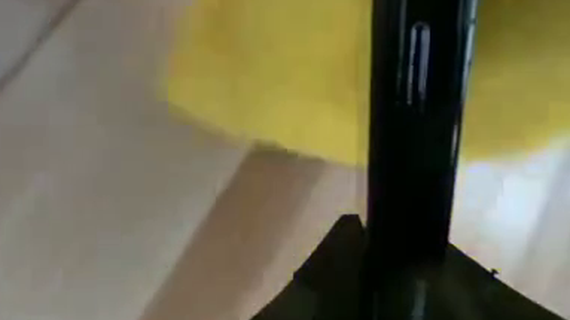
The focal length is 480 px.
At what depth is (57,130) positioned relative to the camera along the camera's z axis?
151mm

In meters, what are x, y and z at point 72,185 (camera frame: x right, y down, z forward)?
(-0.064, 0.008, 0.153)

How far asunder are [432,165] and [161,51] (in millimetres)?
117

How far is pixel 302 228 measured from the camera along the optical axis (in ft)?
0.636

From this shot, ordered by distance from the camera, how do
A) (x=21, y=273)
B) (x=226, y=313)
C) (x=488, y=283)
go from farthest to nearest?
(x=226, y=313) > (x=21, y=273) > (x=488, y=283)

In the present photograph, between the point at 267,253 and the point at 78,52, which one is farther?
the point at 267,253

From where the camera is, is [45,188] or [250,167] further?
[250,167]

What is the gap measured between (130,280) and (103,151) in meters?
0.043

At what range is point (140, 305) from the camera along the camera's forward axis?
163 mm

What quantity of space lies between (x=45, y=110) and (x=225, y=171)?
59 mm

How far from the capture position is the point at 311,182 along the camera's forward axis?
195 mm

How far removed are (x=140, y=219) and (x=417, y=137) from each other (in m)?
0.114

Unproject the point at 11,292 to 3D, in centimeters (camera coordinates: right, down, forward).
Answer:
(-7.7, 3.8, 14.6)

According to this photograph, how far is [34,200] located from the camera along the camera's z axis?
0.148m

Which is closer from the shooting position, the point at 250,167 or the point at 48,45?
the point at 48,45

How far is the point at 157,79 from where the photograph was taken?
16.5 cm

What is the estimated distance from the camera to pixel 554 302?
28.9 cm

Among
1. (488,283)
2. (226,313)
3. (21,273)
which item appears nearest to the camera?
(488,283)

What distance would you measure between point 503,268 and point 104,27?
234 mm

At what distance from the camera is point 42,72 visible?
5.85 inches

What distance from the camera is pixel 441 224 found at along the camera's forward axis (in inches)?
3.07

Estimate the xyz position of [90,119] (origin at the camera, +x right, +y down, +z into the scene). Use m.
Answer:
(-0.059, -0.012, 0.155)
